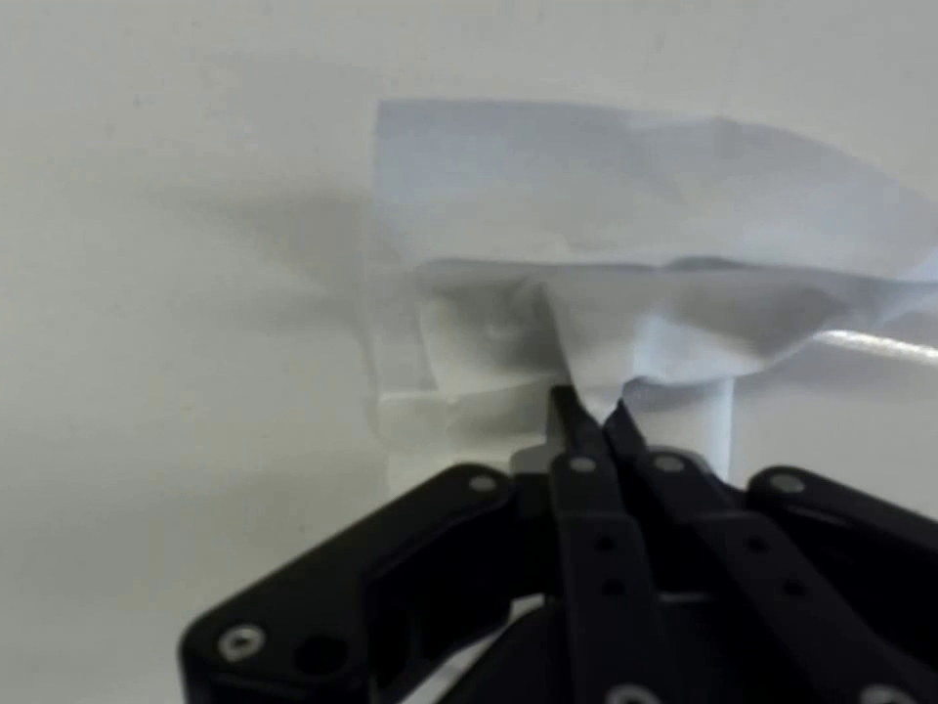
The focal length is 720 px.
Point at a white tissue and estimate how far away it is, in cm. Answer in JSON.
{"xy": [673, 241], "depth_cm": 15.6}
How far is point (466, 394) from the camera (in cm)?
16.6
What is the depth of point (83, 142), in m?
0.156
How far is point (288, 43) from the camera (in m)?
0.152
